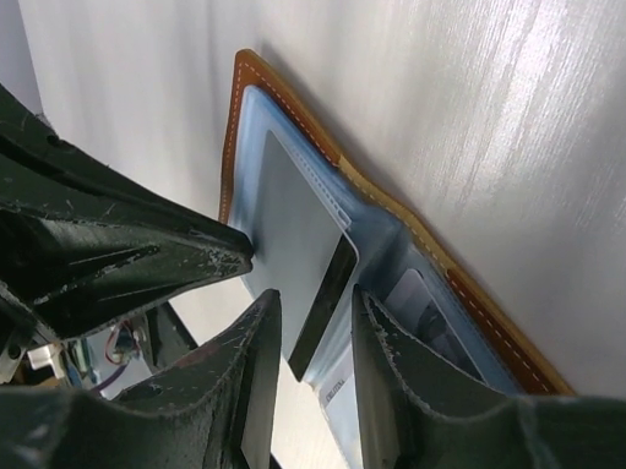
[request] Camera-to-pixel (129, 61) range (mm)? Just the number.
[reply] 283
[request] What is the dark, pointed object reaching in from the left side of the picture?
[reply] It is a black finger of the gripper.
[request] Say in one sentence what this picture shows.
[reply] Black gripper fingers are close to an open, pale blue, wallet-like holder with brown edging on a light surface.
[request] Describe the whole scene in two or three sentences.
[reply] An open, wallet-like holder with a pale blue inside and brown edges rests on a plain light surface, with a grey panel or card with a black stripe in it. Dark gripper fingers reach in from the left and the bottom. Some blurry clutter is visible at the lower left.
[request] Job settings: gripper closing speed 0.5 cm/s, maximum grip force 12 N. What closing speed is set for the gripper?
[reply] 0.5 cm/s
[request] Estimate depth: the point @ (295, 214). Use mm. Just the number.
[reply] 158
